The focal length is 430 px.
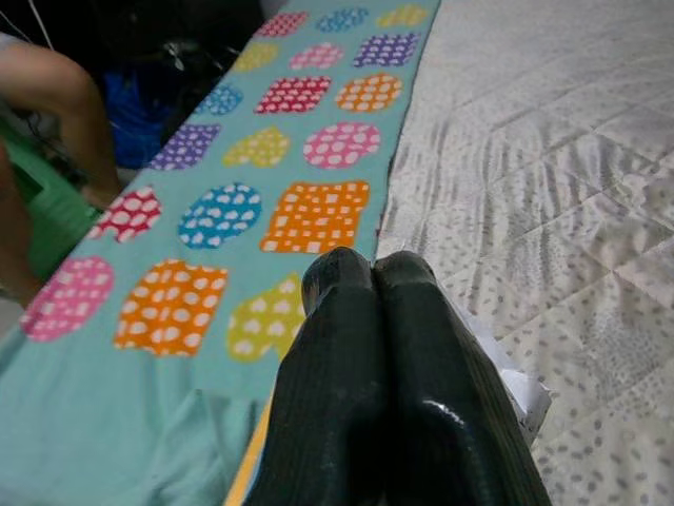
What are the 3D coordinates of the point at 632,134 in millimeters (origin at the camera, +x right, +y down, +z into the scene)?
(419, -170, 601)

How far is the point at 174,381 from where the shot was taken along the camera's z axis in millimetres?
479

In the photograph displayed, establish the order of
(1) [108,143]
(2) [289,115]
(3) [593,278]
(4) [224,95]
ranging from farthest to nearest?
(1) [108,143]
(4) [224,95]
(2) [289,115]
(3) [593,278]

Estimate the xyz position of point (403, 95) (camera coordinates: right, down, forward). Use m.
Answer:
(0.126, -0.290, 0.782)

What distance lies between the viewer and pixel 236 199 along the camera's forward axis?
67.5cm

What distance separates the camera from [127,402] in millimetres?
474

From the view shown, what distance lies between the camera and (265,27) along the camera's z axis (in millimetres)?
1106

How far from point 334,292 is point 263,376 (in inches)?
16.34

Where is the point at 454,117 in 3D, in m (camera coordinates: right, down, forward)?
(0.198, -0.228, 0.711)

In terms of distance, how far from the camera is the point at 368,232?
574 millimetres

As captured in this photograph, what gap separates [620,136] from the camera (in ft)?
1.98

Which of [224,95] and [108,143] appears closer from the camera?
[224,95]

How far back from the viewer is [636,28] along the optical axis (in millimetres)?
784

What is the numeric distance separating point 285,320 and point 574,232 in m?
0.36

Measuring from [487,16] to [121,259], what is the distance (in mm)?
889

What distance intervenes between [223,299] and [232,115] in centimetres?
45.6

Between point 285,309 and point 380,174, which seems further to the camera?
point 380,174

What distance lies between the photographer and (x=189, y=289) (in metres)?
0.57

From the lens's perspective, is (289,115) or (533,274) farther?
(289,115)

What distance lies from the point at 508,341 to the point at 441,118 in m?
0.42

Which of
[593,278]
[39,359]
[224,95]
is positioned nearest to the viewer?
[593,278]

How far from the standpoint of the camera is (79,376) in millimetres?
511

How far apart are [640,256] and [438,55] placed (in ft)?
1.89
